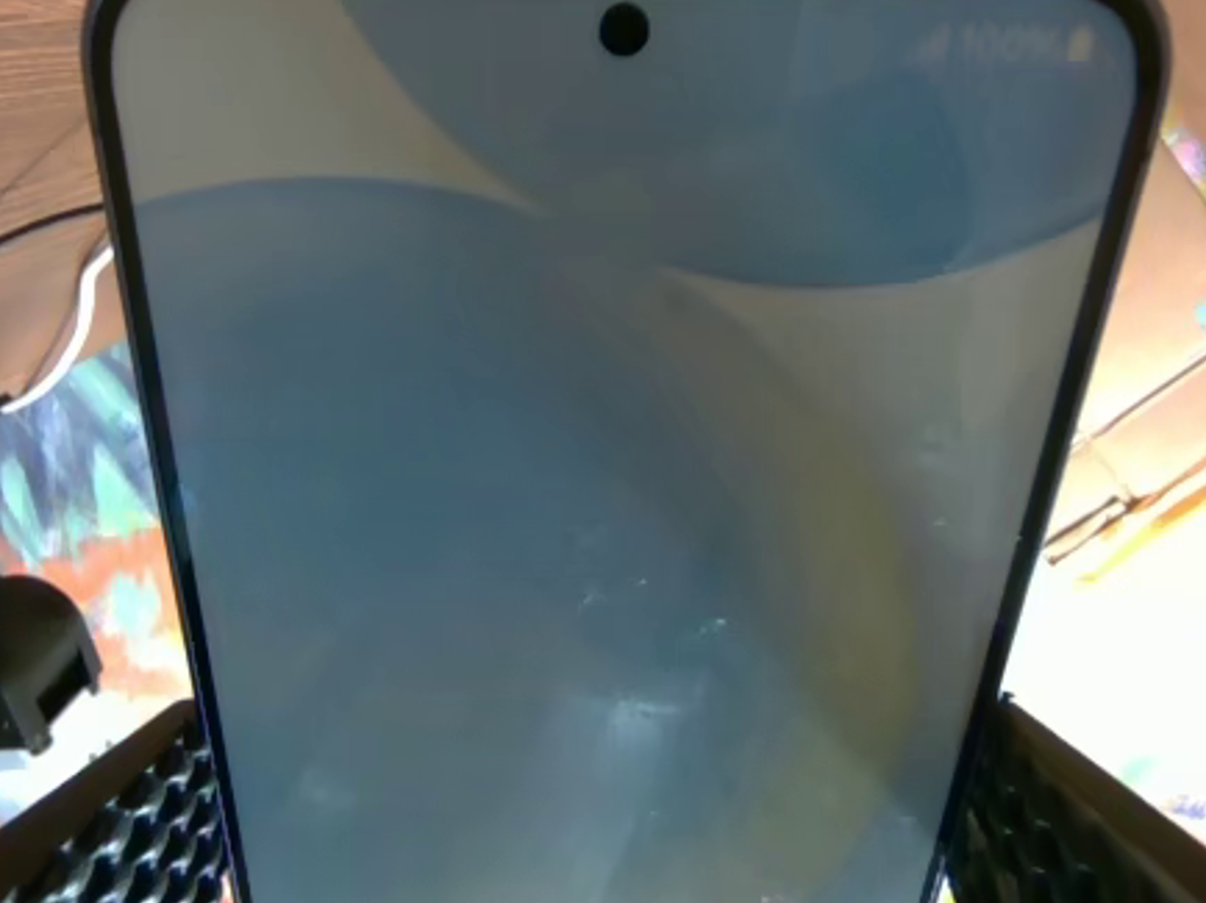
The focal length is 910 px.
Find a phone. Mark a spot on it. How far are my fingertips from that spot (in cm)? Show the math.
Where the fingertips would meet: pixel (554, 749), depth: about 9.5 cm
Phone: pixel (621, 229), depth: about 6.5 cm
Forward = object depth - fingertip depth = 6.5 - 9.5 = -3.0 cm
Right of the fingertips: about 0.5 cm
Down from the fingertips: about -4.8 cm
Total distance = sqrt(forward^2 + right^2 + down^2) = sqrt((-3.0)^2 + 0.5^2 + (-4.8)^2) = 5.7 cm
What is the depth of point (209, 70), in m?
0.061
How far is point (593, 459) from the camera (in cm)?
7.3
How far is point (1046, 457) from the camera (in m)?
0.071
